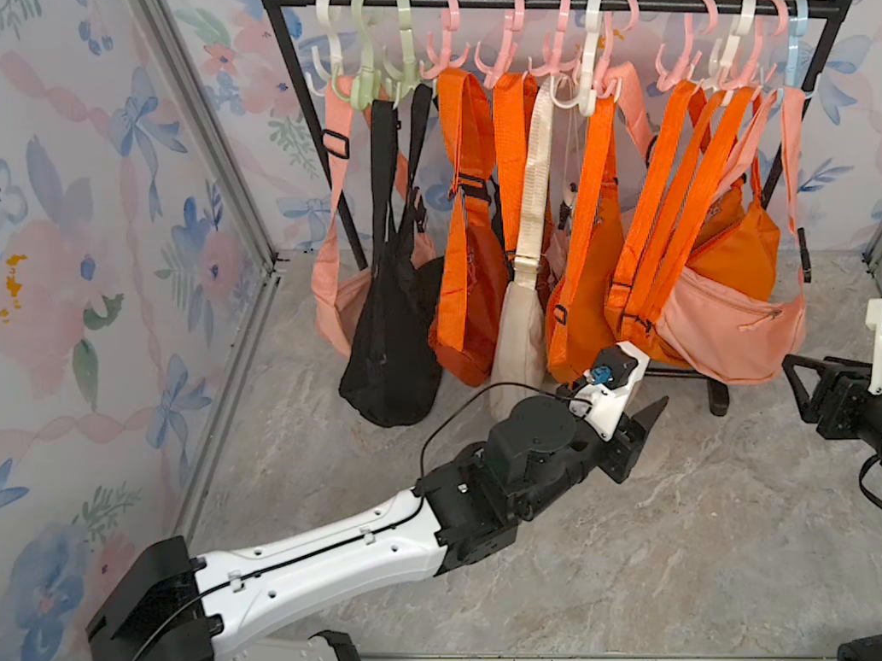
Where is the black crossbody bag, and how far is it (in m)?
(390, 358), 0.843 m
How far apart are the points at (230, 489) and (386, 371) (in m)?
0.32
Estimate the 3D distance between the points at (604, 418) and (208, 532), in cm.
63.7
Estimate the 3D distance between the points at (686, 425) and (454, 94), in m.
0.60
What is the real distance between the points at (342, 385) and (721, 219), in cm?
59.6
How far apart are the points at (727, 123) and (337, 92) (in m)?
0.46
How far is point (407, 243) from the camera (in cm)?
89.2
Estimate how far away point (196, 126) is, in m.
1.01
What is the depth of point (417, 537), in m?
0.52
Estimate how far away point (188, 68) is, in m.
0.95
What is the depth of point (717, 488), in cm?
94.3
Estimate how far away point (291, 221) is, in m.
1.21
